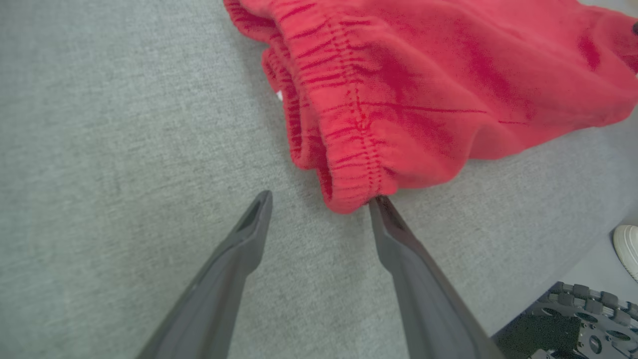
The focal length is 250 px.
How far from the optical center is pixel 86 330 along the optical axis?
7.6cm

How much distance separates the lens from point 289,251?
9.8 centimetres

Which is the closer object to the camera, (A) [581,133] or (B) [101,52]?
(B) [101,52]

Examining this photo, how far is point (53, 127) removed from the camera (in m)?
0.091

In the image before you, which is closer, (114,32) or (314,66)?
(314,66)

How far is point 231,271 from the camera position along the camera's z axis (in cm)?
6.9

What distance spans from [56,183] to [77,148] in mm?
14

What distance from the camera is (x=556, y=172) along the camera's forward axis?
15.0 centimetres

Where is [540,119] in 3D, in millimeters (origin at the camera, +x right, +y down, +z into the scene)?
(124, -30, 131)

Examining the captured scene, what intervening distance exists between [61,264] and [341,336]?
0.105 metres

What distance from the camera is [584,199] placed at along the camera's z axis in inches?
6.22

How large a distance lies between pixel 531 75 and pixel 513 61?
0.042 feet

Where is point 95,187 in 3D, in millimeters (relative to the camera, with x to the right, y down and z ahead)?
(-82, 5, 88)

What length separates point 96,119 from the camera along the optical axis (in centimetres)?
9.5

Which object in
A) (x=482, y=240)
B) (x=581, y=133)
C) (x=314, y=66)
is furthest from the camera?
(x=581, y=133)

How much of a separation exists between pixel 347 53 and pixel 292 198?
0.195 ft

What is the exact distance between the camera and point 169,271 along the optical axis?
3.42 inches

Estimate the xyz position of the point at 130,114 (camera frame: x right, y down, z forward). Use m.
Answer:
(-0.077, -0.024, 0.099)

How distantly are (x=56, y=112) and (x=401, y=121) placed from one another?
137mm

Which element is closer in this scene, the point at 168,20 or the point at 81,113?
the point at 81,113

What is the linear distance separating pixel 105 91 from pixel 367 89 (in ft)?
0.355

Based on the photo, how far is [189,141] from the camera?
0.331ft

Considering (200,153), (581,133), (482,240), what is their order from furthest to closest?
(581,133) → (482,240) → (200,153)
